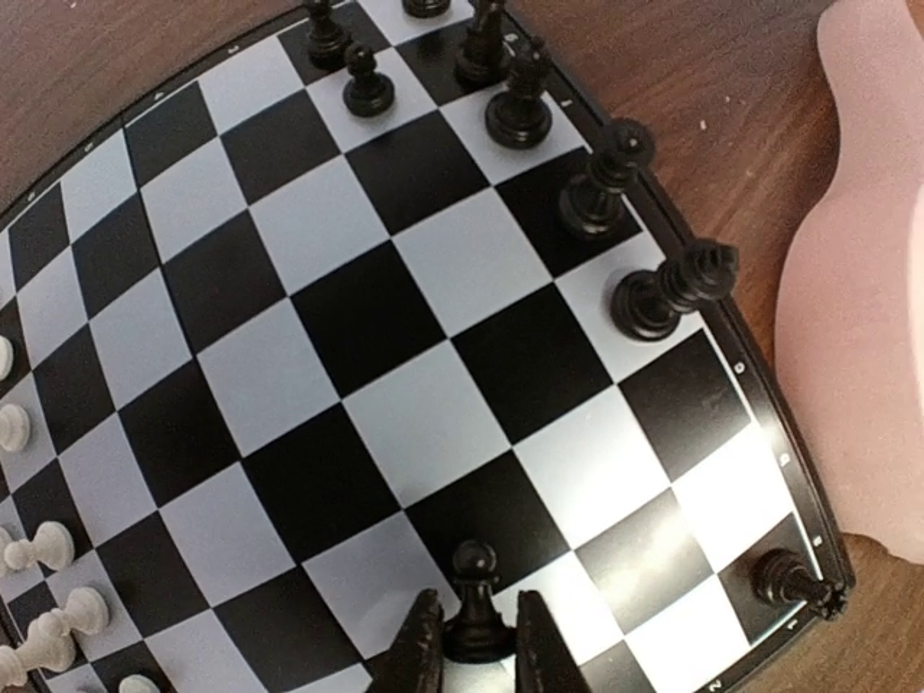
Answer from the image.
[INFO] tool tip to the board at (361, 376): 0.064 m
